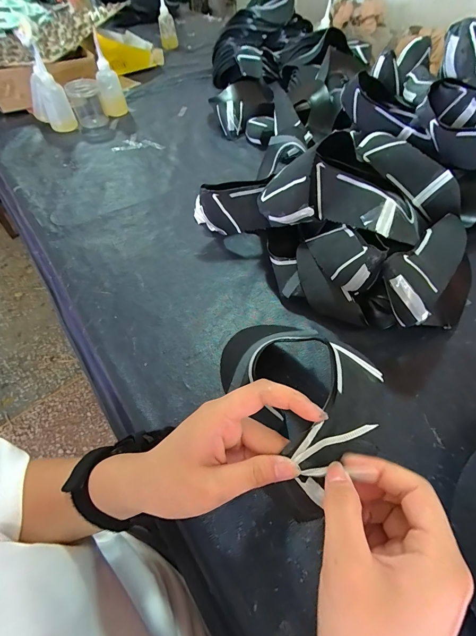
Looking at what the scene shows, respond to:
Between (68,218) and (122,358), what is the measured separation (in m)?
0.351

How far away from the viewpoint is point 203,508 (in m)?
0.190

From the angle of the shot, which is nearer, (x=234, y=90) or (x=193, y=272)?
(x=193, y=272)

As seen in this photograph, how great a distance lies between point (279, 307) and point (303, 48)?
37.74 inches

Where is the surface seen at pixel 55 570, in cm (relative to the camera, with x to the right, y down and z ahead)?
(-13.0, 17.9, 21.9)

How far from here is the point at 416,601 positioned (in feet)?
0.445

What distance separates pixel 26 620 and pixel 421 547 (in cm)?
23.0

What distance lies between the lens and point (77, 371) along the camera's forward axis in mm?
1222

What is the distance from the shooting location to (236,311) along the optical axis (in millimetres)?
452

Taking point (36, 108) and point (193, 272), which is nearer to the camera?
point (193, 272)

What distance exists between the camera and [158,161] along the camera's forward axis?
0.716m

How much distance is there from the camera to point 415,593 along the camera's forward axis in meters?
0.137

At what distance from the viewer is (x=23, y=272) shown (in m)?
1.529

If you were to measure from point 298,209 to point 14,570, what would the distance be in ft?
1.505

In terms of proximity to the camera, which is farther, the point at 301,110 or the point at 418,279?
the point at 301,110

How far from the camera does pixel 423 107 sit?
0.491 meters

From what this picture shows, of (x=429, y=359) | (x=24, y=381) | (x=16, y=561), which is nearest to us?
(x=16, y=561)

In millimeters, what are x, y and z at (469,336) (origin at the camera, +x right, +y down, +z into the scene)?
(315, 25, 421)

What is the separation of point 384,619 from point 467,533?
0.182 m

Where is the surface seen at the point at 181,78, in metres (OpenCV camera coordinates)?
(-0.189, -0.802, 1.036)

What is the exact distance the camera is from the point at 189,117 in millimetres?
878

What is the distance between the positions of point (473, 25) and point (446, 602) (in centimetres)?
72.0

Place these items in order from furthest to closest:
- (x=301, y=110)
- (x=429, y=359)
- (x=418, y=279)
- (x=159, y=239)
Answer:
(x=301, y=110)
(x=159, y=239)
(x=429, y=359)
(x=418, y=279)
